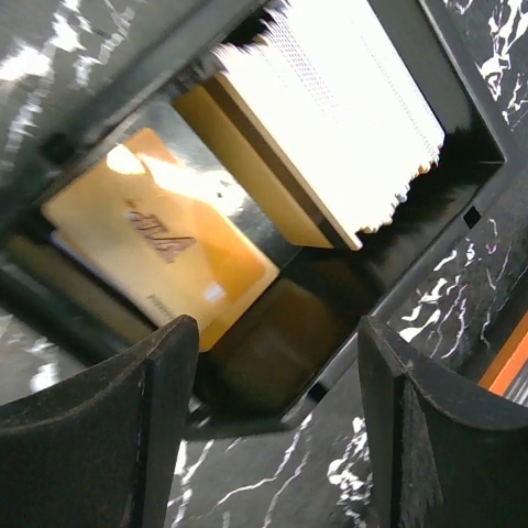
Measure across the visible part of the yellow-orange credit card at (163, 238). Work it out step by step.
True size ≈ 5.3 cm
Opposite edges: (116, 287), (203, 198)
Size in the image = √((203 - 116)² + (287 - 198)²) = 124 px
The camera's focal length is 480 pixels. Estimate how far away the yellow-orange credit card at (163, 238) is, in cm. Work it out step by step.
Depth = focal length × true size / size in the image = 480 × 5.3 / 124 = 20.5 cm
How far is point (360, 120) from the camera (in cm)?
18.1
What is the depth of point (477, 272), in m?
0.300
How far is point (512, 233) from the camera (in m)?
0.306
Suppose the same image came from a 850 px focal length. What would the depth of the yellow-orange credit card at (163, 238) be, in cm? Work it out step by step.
Depth = focal length × true size / size in the image = 850 × 5.3 / 124 = 36.3 cm
